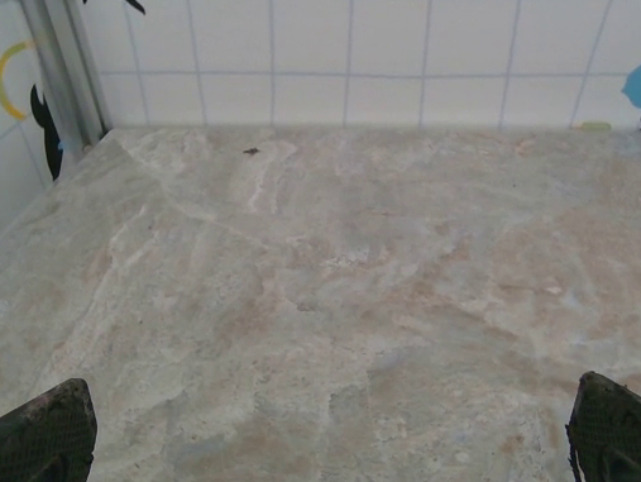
From the surface at <555, 144> to the surface at <567, 229> it is 13 centimeters.
From the viewpoint of this photo, the surface at <477, 76> is 46 centimeters away.
A string stretched from the surface at <75, 344> to the surface at <220, 18> would measure 32 centimeters.
The surface at <567, 229> sits 32 centimeters from the camera.
The distance between the camera and the surface at <75, 344> comes out to 26 centimeters.
The picture puts the surface at <555, 144> at a depth of 42 centimeters.
In the real scene, the surface at <477, 76> and the surface at <90, 432> are separated by 46 centimeters, point to point.
The z-distance from the camera to the surface at <220, 18> is 45 centimeters.
